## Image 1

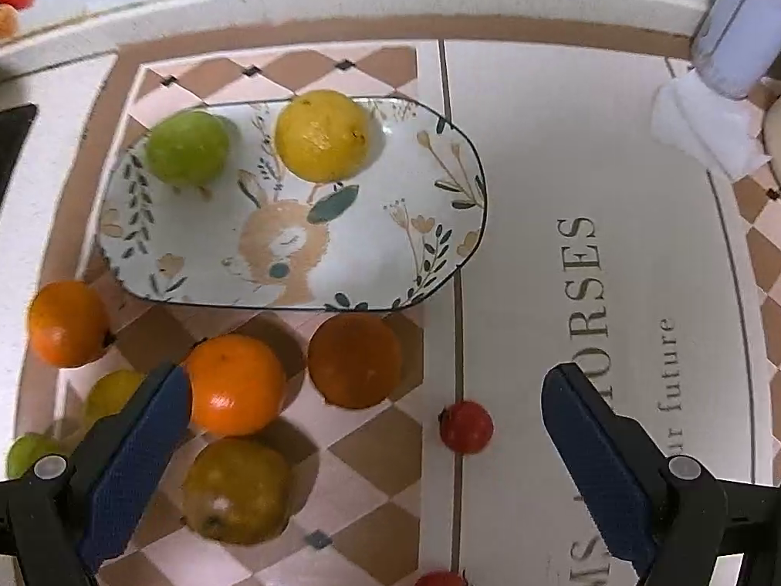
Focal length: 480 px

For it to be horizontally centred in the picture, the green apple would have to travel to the right.
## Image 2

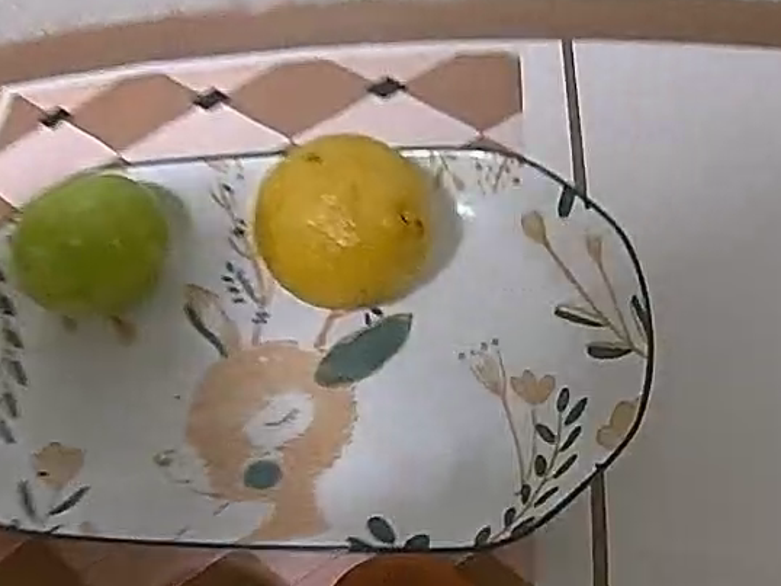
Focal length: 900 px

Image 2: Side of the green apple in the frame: left.
